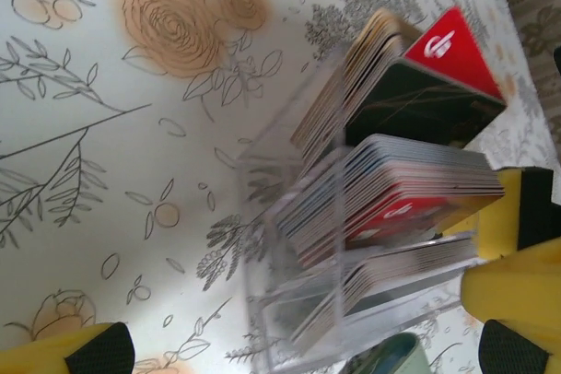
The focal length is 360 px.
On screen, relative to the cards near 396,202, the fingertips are lower.
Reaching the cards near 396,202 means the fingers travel 1.1 in to the right, 1.0 in up and 1.1 in forward.
